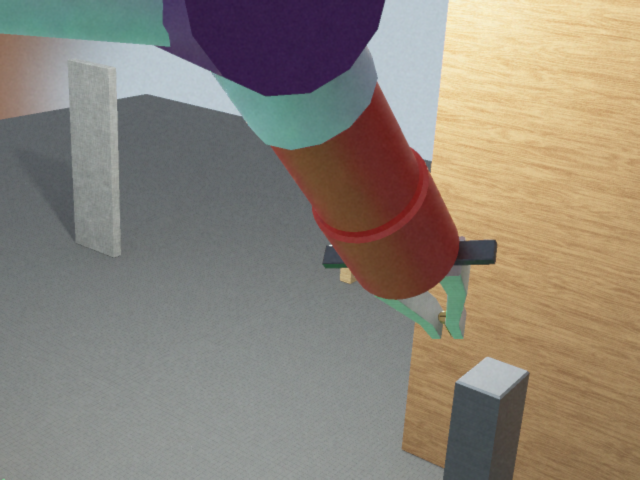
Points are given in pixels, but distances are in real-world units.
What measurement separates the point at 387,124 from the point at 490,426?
134.0 centimetres

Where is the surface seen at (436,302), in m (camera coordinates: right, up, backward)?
(0.071, -0.038, -0.535)

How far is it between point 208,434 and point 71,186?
2.322 metres

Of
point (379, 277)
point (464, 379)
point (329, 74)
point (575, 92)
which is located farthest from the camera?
point (575, 92)

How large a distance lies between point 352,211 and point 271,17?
0.426 feet

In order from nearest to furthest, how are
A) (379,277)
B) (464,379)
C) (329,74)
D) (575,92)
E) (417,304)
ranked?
(329,74) → (379,277) → (417,304) → (464,379) → (575,92)

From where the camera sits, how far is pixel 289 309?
3.240m

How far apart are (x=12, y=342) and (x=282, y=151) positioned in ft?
8.958

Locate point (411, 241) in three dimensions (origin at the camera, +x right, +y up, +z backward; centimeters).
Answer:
(4.4, -0.1, -42.0)

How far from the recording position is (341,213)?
40.0 cm

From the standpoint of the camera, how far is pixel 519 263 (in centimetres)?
207.6

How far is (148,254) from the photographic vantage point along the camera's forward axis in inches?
143.84

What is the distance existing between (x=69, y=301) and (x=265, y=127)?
2.991 metres

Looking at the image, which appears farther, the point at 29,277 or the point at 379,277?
the point at 29,277

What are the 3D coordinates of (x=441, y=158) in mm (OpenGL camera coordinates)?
(293, 196, -2127)

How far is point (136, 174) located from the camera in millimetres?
4674

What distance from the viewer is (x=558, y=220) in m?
1.990

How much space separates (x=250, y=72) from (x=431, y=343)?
6.715 ft

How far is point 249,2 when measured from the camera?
0.280 m

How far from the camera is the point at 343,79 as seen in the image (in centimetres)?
33.9

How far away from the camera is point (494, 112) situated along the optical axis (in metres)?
2.014

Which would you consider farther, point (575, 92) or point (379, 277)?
point (575, 92)
